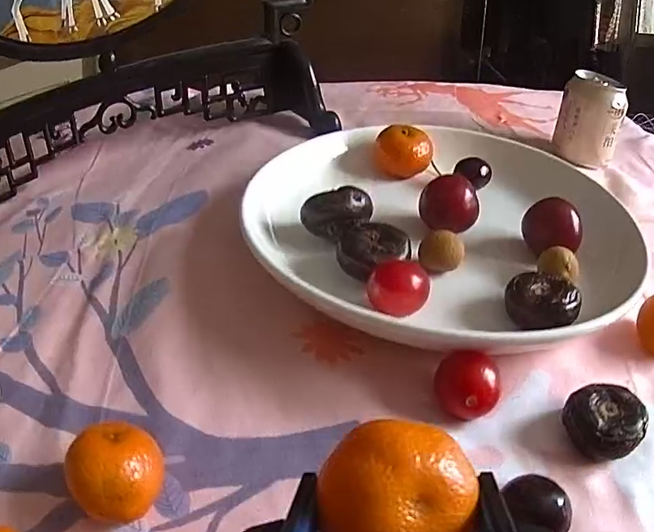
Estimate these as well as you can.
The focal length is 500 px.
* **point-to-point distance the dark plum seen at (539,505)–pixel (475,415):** 56 millimetres
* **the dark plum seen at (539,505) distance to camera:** 153 millimetres
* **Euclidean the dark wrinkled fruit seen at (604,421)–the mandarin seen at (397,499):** 141 millimetres
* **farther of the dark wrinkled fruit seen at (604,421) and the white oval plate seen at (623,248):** the white oval plate
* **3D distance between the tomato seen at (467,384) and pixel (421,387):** 28 millimetres
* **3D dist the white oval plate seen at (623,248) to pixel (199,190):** 306 millimetres
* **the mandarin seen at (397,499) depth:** 93 millimetres
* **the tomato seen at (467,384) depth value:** 201 millimetres
